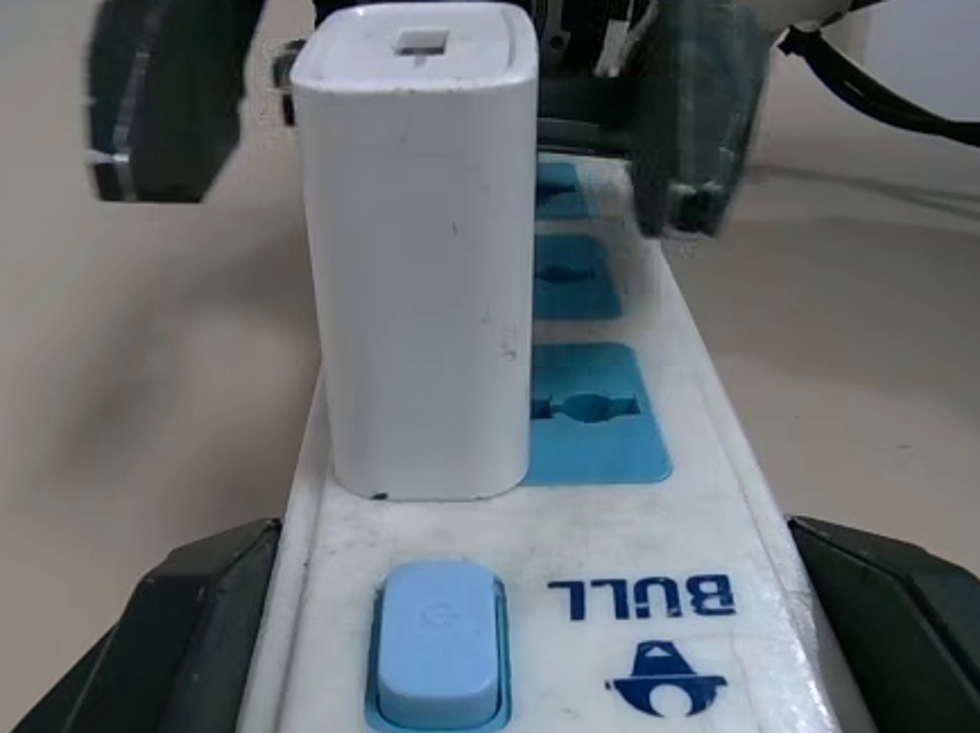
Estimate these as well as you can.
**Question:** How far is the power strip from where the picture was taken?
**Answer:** ~8.4cm

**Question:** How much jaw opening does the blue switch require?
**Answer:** ~1.1cm

